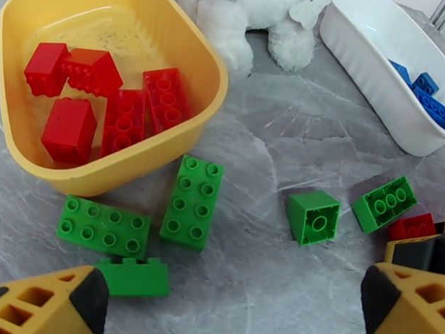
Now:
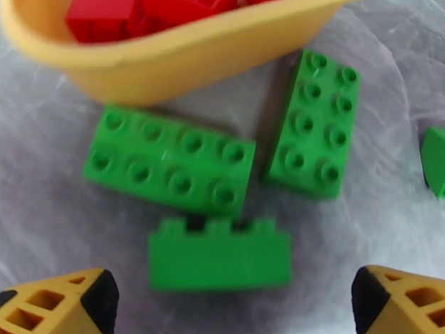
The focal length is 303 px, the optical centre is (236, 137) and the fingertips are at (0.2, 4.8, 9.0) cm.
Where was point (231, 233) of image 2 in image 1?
[134, 264]
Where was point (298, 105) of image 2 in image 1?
[176, 192]
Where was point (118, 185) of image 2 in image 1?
[76, 241]
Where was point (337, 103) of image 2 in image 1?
[202, 189]
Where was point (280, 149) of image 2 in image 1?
[165, 219]
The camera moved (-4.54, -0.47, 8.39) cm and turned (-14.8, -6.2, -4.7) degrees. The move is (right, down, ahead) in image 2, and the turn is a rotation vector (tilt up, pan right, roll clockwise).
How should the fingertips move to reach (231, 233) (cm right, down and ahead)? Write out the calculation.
Same point in image 1: (134, 264)
Lens distortion: too large to triangulate
Estimated depth ≈ 9.7 cm
Right of the camera = (x − centre x) × depth / focal length = (231 − 236) × 9.7 / 303 = -0.2 cm
Down from the camera = (y − centre y) × depth / focal length = (233 − 137) × 9.7 / 303 = 3.1 cm
From the fingertips = (right, down, depth) − fingertips = (-0.2, 3.1, 9.7) − (0.2, 4.8, 9.0) = (-0.4, -1.7, 0.7) cm
Between the fingers? maybe
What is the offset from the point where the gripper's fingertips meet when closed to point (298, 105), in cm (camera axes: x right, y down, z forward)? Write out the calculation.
Same point in image 1: (176, 192)
Lens distortion: small
With the camera's turn undone = (176, 192) rotated by (14.8, 6.2, 4.7) degrees = (209, 109)
Parallax in x = 209 − 298 = -89 px
Pixels from centre = 209 − 236 = -27 px
Depth = (focal length × move right − pixels from centre × move ahead) / parallax = (303 × (-4.54) − (-27) × 8.39) / (-89) = (-1375.62 − (-226.53)) / (-89) = -1149.09 / (-89) = 12.9 cm
Right of the camera = (x − centre x) × depth / focal length = (298 − 236) × 12.9 / 303 = 2.6 cm
Down from the camera = (y − centre y) × depth / focal length = (105 − 137) × 12.9 / 303 = -1.4 cm
From the fingertips = (right, down, depth) − fingertips = (2.6, -1.4, 12.9) − (0.2, 4.8, 9.0) = (2.4, -6.2, 3.9) cm
Between the fingers? no
